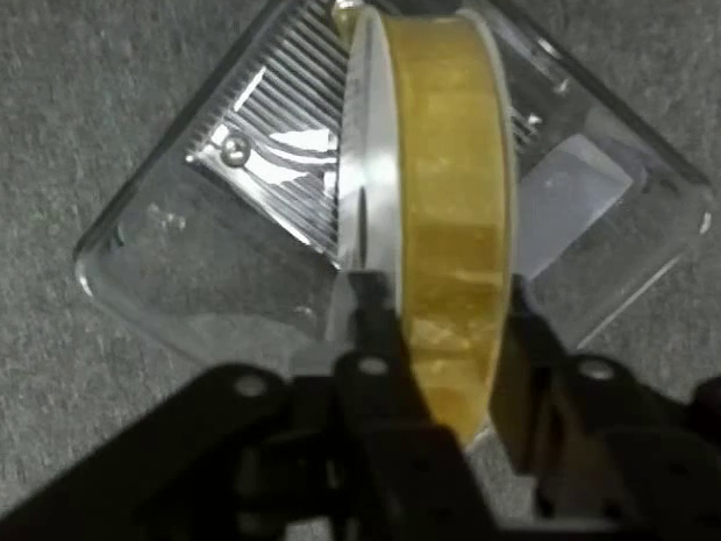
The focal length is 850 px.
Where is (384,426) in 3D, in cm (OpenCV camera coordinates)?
(0.3, 1.9, 10.8)

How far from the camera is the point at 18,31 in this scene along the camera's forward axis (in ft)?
0.754

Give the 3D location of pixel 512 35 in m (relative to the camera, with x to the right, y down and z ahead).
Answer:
(0.041, -0.064, 0.235)

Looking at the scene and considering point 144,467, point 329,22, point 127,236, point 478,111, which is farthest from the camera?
point 127,236

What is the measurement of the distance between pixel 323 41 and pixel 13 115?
0.093 metres

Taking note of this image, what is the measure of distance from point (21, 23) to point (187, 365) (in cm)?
11.9

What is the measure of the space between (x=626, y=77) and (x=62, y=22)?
15.7 cm

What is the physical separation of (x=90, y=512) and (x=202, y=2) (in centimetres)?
16.8

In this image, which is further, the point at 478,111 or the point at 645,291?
the point at 645,291

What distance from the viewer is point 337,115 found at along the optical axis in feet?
0.796

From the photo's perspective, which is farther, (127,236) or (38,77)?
(127,236)

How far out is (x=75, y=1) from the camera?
22.7 centimetres

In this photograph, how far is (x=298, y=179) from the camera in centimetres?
25.0

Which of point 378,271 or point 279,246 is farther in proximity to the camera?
point 279,246

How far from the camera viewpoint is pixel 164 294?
26.8 centimetres

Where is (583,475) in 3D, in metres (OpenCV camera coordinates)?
(0.030, 0.028, 0.122)

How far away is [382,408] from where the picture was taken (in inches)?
4.74

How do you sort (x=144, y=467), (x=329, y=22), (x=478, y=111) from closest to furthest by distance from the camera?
(x=144, y=467), (x=478, y=111), (x=329, y=22)

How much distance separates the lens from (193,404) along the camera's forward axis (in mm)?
117

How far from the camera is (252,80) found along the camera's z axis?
237 millimetres

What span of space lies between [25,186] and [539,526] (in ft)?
0.656

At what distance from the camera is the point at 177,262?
0.861 ft

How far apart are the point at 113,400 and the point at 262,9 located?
14.1 cm
